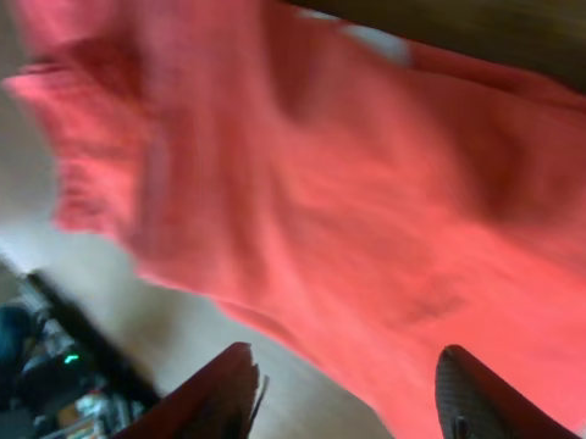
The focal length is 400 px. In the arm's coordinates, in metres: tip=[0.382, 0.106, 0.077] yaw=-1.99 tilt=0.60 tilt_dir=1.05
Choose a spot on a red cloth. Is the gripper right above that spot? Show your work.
Red cloth: pixel (403, 211)
Going straight down, the gripper lands at: (438, 268)
Gap right in the picture ~ -0.015 m
Gap up in the picture ~ 0.019 m
Picture right, in the arm's axes = (cos(yaw), sin(yaw)) = (cos(-1.99), sin(-1.99)) = (-0.407, -0.913)
Picture up, in the arm's axes = (-sin(yaw), cos(yaw)) = (0.913, -0.407)
Move = gap right * picture right + gap up * picture up = -0.015 * (-0.407, -0.913) + 0.019 * (0.913, -0.407) = (0.023, 0.006) m
Goal = tip + move = (0.382, 0.106) + (0.023, 0.006) = (0.405, 0.112) m
Length of the move = sqrt(0.023**2 + 0.006**2) = 0.024 m
Lined up (within 0.02 m)? 0.024 >= 0.02, so no
